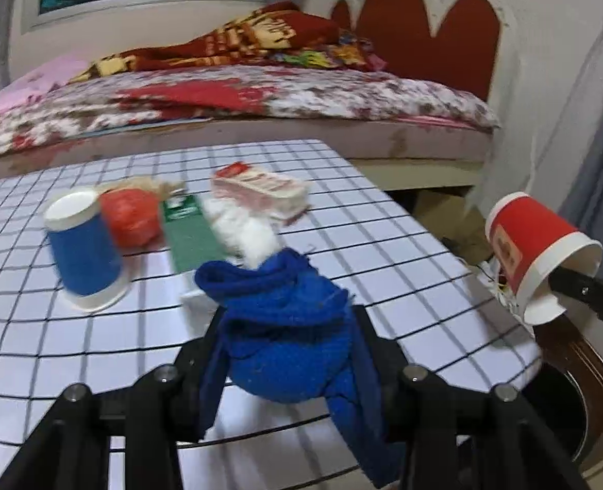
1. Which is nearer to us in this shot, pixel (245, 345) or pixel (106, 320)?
Pixel (245, 345)
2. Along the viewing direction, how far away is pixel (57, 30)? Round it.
About 113cm
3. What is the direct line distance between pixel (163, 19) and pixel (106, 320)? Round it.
About 197cm
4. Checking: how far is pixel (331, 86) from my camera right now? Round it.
About 70cm
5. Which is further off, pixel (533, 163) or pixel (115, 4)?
Pixel (115, 4)
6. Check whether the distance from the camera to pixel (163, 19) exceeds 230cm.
No
